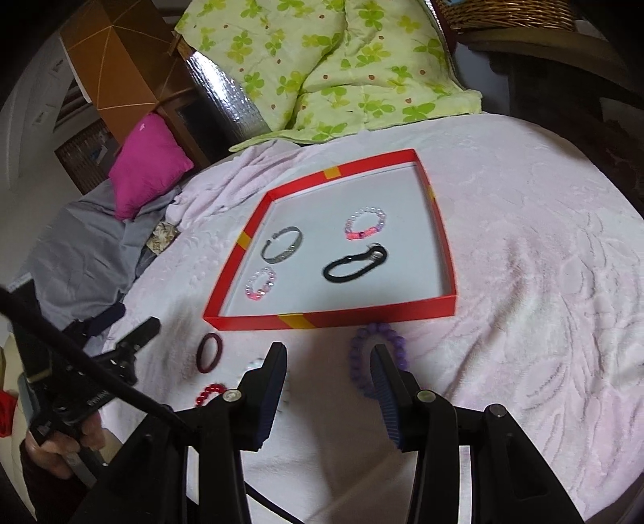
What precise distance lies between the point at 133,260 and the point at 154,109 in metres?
0.624

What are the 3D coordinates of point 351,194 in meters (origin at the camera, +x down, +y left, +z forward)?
(-0.130, -0.036, 0.342)

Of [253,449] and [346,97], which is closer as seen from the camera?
[253,449]

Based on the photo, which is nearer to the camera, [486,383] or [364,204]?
[486,383]

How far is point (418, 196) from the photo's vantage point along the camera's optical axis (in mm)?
283

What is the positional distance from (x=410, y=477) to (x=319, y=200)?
1.185ft

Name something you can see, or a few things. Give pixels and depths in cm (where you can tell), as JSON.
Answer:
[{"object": "silver bangle", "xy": [281, 245]}, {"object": "maroon ring", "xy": [209, 352]}, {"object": "purple bead bracelet", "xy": [400, 342]}, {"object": "red tray", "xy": [333, 317], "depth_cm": 20.5}, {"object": "red bead bracelet", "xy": [209, 393]}, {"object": "black hair tie", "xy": [356, 264]}]

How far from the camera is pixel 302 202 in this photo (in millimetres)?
385

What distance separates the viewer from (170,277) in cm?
46.1

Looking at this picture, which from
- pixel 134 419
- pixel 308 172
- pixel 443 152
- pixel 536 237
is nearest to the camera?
pixel 536 237

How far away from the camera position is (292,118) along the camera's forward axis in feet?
2.569

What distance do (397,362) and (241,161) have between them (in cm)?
61.7

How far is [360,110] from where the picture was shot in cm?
61.0

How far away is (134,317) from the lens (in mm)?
448

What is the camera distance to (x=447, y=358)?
16.5 cm

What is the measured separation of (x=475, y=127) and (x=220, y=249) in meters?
0.586

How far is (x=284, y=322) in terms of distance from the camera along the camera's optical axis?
0.749 ft

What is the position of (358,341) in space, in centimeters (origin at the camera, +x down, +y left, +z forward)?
(4.7, -2.6, 20.0)
